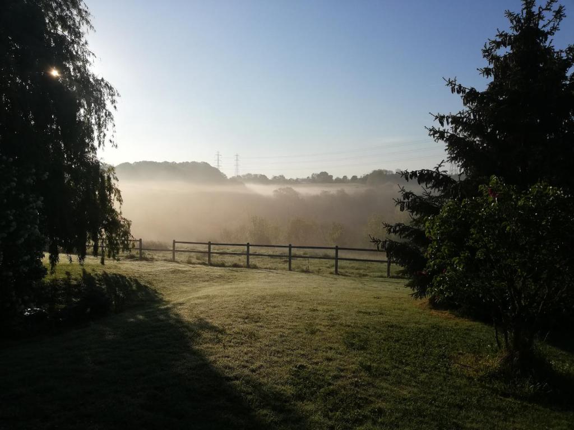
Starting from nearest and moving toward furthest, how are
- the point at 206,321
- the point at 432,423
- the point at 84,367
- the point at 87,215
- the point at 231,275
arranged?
the point at 432,423 < the point at 84,367 < the point at 206,321 < the point at 87,215 < the point at 231,275

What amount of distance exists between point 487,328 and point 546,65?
6.33 m

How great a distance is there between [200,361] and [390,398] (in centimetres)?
279

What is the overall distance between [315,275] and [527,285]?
1307cm

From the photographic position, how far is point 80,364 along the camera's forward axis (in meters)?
5.77

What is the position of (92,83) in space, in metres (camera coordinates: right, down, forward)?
(-6.06, -4.12, 12.52)

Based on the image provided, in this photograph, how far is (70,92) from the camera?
11219 millimetres

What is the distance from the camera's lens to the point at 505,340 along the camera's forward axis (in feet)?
21.7

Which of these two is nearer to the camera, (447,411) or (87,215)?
(447,411)

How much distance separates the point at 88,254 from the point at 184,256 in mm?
5575

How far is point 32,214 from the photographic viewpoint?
8.26 m

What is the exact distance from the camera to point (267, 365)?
6.07 metres

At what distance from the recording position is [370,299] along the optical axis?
12.0 metres

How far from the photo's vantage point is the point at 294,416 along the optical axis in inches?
182

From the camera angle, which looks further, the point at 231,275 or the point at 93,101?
the point at 231,275

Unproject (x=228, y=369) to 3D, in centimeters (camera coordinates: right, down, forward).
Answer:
(-84, 223, 578)

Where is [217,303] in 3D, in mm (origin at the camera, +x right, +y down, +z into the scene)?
(-1769, 2255, 10242)

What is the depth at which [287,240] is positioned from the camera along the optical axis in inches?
2058

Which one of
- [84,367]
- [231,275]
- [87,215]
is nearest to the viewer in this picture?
[84,367]

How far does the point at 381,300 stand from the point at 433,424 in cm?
739

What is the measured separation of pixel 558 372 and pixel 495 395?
1.51 m

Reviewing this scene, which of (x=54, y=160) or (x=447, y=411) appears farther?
(x=54, y=160)

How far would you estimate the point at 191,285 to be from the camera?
46.8 ft
